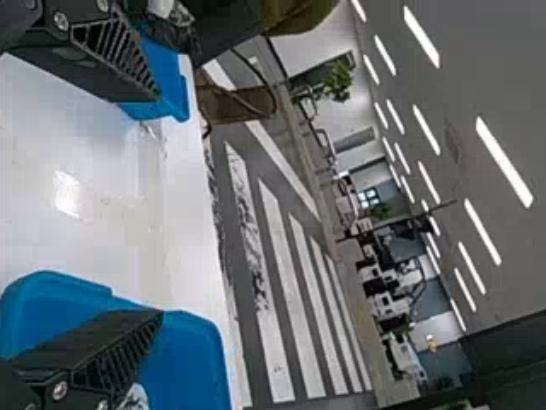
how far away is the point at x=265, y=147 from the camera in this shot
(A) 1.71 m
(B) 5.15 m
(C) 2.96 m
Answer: B
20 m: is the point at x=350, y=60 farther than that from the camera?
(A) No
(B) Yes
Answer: A
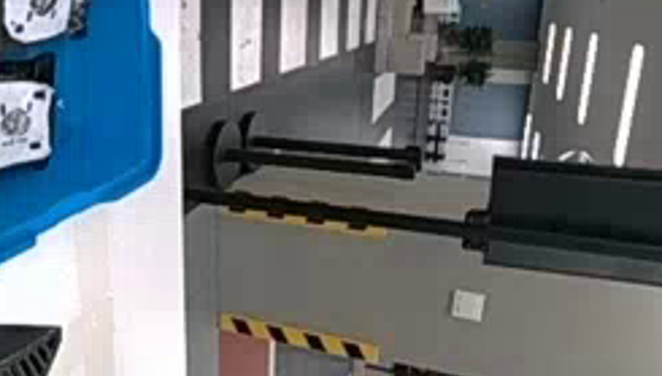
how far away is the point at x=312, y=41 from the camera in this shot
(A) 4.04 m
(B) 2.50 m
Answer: A
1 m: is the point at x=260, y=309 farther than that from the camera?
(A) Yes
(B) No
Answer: A
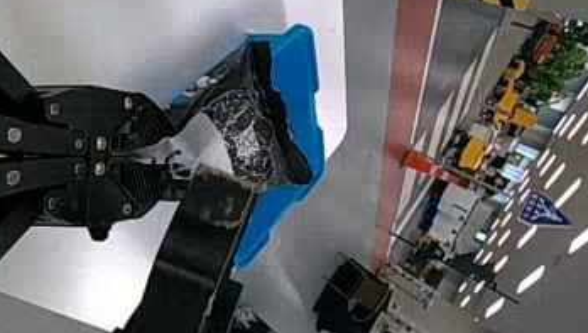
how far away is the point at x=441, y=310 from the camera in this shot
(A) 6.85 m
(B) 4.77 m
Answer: A
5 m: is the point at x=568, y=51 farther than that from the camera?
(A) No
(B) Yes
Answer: B
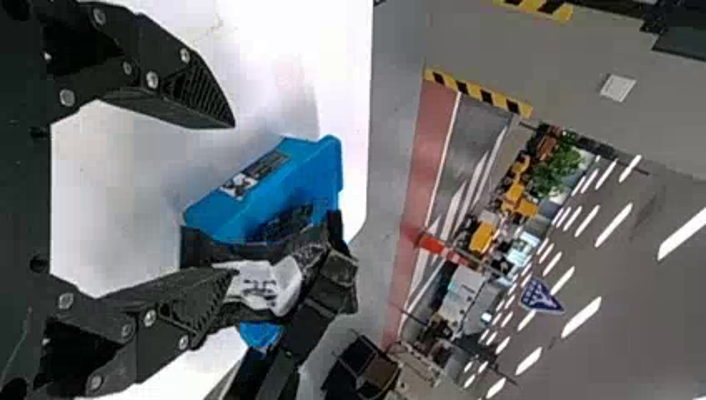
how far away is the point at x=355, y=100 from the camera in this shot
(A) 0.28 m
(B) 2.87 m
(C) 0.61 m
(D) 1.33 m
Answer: C
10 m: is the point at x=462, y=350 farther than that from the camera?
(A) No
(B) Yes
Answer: A
